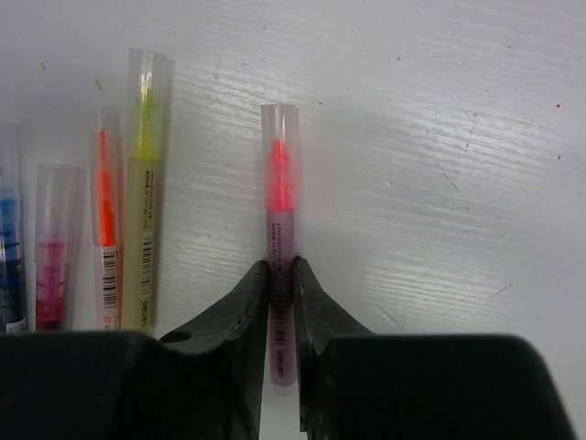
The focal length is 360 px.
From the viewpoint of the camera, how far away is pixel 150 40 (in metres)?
0.131

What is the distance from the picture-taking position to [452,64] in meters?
0.128

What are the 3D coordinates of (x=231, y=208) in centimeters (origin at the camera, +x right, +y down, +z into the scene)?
(-2.5, -0.6, 14.4)

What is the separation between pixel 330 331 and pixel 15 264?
14.4 cm

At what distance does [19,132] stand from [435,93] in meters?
0.160

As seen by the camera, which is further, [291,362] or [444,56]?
[291,362]

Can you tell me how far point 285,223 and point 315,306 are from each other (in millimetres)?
51

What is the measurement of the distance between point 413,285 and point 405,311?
1.2 cm

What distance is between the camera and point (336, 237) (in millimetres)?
144

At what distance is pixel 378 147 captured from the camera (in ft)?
0.444

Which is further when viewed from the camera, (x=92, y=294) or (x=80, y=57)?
(x=92, y=294)

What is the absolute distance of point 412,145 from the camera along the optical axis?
0.442 feet

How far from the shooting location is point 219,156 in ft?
0.457

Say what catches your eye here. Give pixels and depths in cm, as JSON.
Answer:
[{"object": "pink pen", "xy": [279, 234], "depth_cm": 14.1}, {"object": "table", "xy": [439, 137], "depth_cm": 13.3}]

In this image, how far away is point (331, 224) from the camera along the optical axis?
143 millimetres

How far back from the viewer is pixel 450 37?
0.126m

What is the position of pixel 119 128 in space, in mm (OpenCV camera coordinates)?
(-68, -36, 139)
